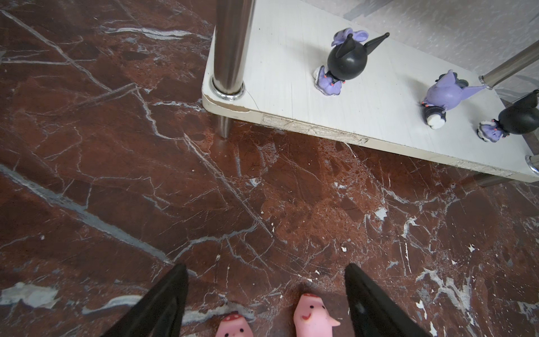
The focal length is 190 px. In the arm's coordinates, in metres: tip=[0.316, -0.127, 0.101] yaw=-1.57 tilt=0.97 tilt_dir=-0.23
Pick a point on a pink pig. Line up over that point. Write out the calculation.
Pink pig: at (315, 323)
Going straight down, the gripper lands at: (236, 271)
Error right in the picture ≈ 0.061 m
Error up in the picture ≈ -0.035 m
Picture right, in the arm's axes = (cos(yaw), sin(yaw)) = (cos(-1.57), sin(-1.57)) = (0.001, -1.000)
Picture up, in the arm's axes = (-sin(yaw), cos(yaw)) = (1.000, 0.001)
Move = error right × picture right + error up × picture up = 0.061 × (0.001, -1.000) + (-0.035) × (1.000, 0.001) = (-0.035, -0.061) m
Target = tip + move = (0.316, -0.127) + (-0.035, -0.061) = (0.281, -0.188) m
Distance to move = √((-0.035)² + (-0.061)²) = 0.070 m
Lined up before moving (within 0.02 m)? 0.070 ≥ 0.02, so no
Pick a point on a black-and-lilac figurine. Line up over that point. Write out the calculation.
Black-and-lilac figurine: at (347, 59)
Going straight down, the gripper lands at: (236, 271)
Error right in the picture ≈ 0.068 m
Error up in the picture ≈ 0.158 m
Picture right, in the arm's axes = (cos(yaw), sin(yaw)) = (cos(-1.57), sin(-1.57)) = (0.001, -1.000)
Picture up, in the arm's axes = (-sin(yaw), cos(yaw)) = (1.000, 0.001)
Move = error right × picture right + error up × picture up = 0.068 × (0.001, -1.000) + 0.158 × (1.000, 0.001) = (0.158, -0.068) m
Target = tip + move = (0.316, -0.127) + (0.158, -0.068) = (0.474, -0.195) m
Distance to move = √(0.158² + (-0.068)²) = 0.172 m
Lined up before moving (within 0.02 m)? 0.172 ≥ 0.02, so no
